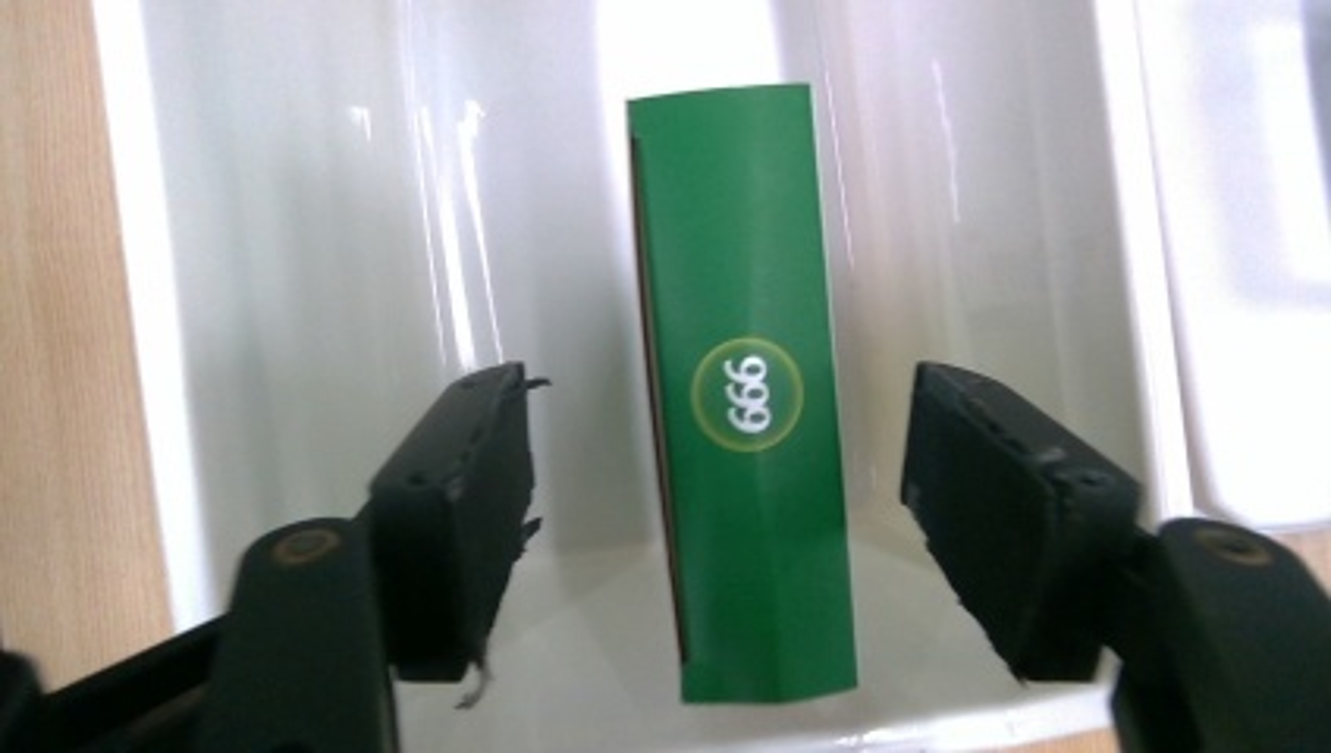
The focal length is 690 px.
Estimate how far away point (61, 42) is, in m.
0.238
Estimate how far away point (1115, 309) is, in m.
0.242
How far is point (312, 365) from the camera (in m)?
0.238
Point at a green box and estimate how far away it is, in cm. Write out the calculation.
Position in the image: (732, 265)
Edges: (717, 93), (771, 699)
Span in the image = √((771 − 717)² + (699 − 93)²) = 608 px
True span ≈ 9.1 cm
Depth = focal length × true span ÷ span in the image = 690 × 9.1 ÷ 608 = 10.3 cm
